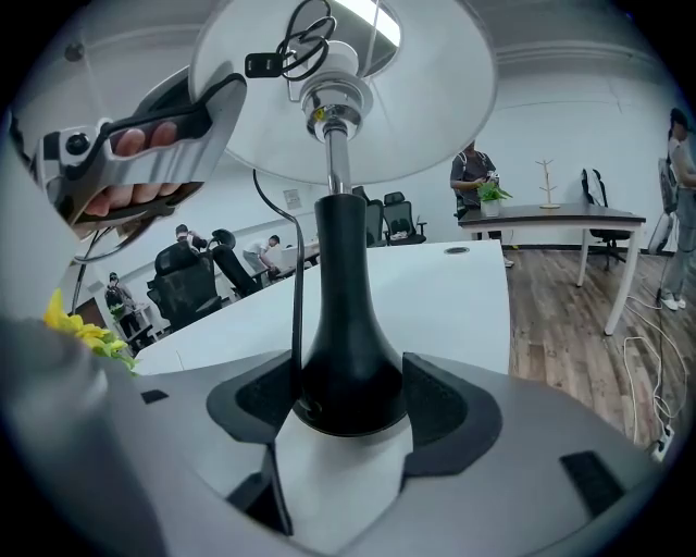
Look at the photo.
| d_depth(the surface at (208, 198), the surface at (456, 355)) | 282 centimetres |
| d_depth(the surface at (445, 171), the surface at (418, 307)) | 207 centimetres |
| d_depth(the surface at (380, 208), the surface at (268, 346)) | 98 centimetres |
| depth at the surface at (238, 234) | 360 centimetres |
